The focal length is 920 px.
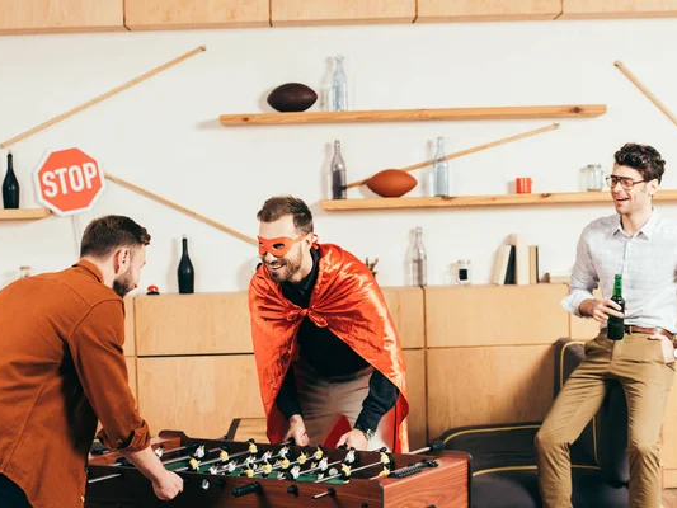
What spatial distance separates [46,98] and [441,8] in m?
2.20

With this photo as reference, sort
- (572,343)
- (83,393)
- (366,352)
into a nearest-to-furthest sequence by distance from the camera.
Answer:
1. (83,393)
2. (366,352)
3. (572,343)

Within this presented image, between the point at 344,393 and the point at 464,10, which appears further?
the point at 464,10

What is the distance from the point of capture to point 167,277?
16.5 ft

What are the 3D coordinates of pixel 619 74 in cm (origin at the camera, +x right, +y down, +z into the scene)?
(154, -99, 506)

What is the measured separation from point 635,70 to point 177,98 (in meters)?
2.52

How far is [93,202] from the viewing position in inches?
197

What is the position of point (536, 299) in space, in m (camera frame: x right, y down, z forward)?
(1.03, 0.23, 4.77)

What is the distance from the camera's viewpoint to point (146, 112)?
16.5ft

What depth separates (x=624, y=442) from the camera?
12.2 ft

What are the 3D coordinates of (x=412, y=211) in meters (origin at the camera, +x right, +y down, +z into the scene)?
(0.41, -0.23, 5.07)

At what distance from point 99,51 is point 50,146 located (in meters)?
0.59

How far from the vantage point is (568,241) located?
509cm

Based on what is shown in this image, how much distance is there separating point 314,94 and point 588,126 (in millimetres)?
1521

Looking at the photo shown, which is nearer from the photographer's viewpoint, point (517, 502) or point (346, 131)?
point (517, 502)

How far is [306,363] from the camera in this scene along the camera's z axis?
11.7 feet

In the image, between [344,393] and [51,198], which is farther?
[51,198]

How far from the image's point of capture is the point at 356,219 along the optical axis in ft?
16.6

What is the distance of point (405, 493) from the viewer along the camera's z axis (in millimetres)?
2394

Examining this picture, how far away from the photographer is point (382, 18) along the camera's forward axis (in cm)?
488

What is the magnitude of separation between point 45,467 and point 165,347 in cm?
240

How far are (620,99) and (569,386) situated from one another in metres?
2.04

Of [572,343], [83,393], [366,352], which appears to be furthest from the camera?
[572,343]
